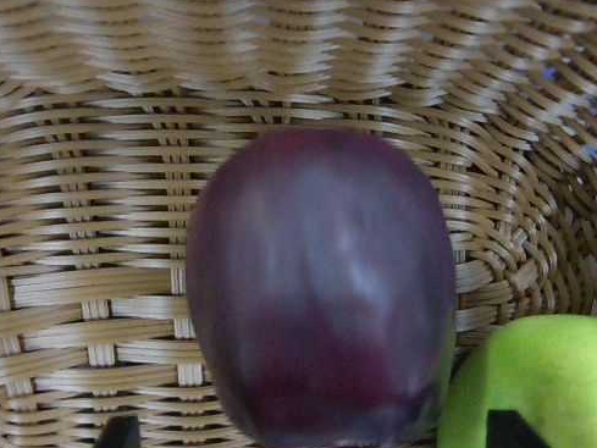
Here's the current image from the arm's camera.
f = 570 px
How far does the camera sit from the point at <523, 194> (centimeters)? Leave out the unit.
21.6

Quick check: how far is the point at <70, 441> from the point at <476, 394> (centimeters)? Leave out the unit.
14.0

Could you estimate how far the point at <27, 55> is from the camera (centimeters)? Leave out the unit.
15.8

Distance of the point at <310, 425> relative to the point at <27, 55> (centimeters)? Leave out the unit.
12.8

In terms of depth, which comes first from the camera: the point at <476, 394> or the point at <313, 142>?
point at <313, 142>

camera to the point at <310, 425> distance pls
Give it in centimeters. Leave out the unit.
14.1

